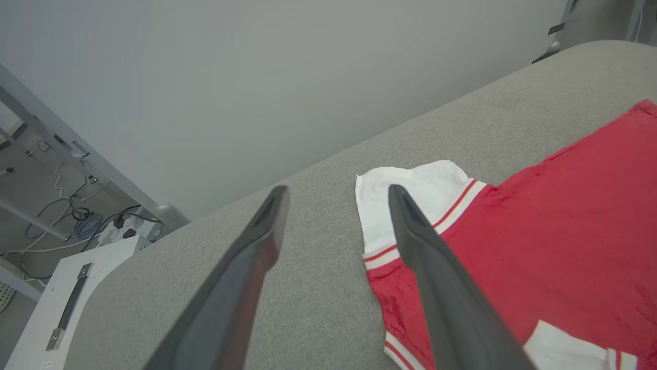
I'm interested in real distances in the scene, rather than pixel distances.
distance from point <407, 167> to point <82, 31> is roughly 20.2 inches
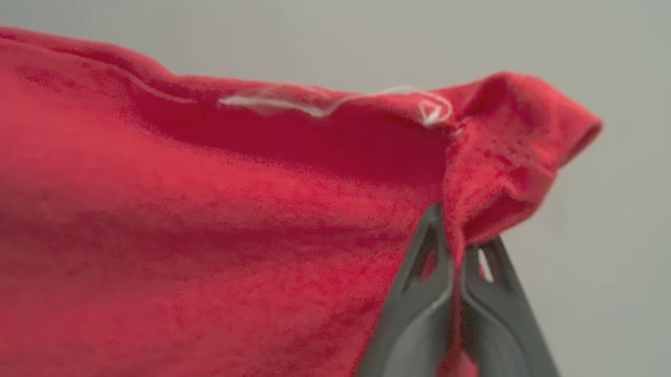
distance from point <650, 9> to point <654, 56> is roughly 1.3 inches
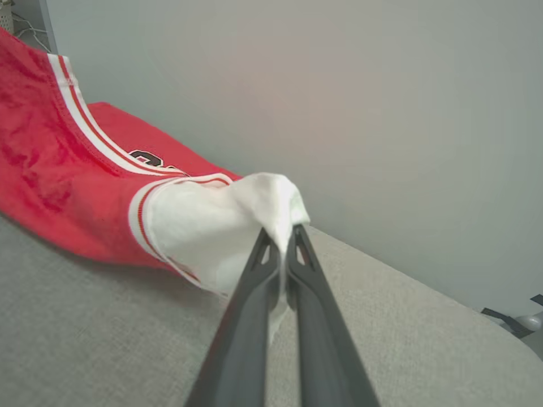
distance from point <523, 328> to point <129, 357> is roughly 27.3 inches
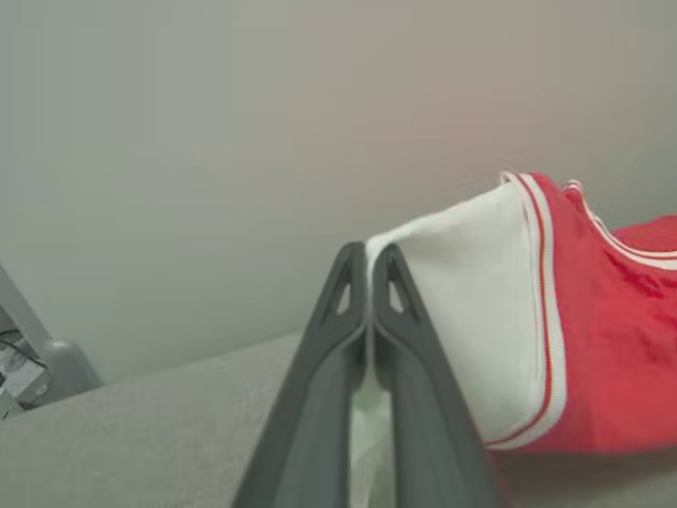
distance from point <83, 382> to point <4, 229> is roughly 9.5 inches
